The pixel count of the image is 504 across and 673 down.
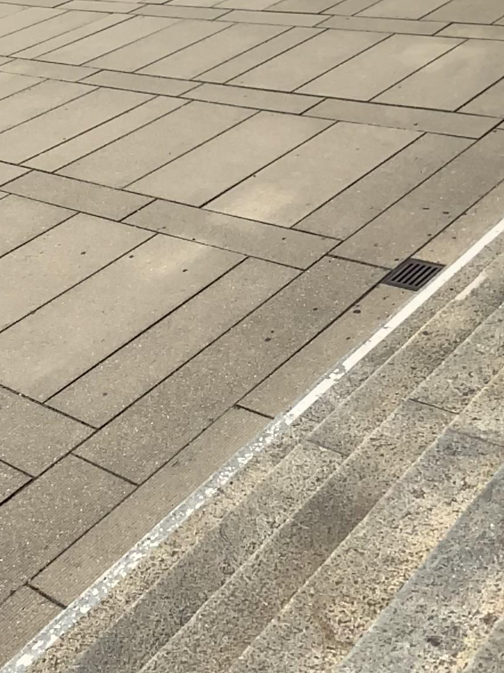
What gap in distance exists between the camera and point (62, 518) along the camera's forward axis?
3876mm

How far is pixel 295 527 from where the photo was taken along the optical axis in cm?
320

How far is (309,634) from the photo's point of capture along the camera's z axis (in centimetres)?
258

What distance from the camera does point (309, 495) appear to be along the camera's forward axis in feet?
11.2

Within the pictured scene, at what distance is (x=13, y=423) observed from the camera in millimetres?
4526

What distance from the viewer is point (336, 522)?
3107 millimetres

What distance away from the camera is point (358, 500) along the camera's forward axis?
3181mm

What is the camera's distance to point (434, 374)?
383 centimetres

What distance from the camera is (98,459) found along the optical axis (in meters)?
4.21
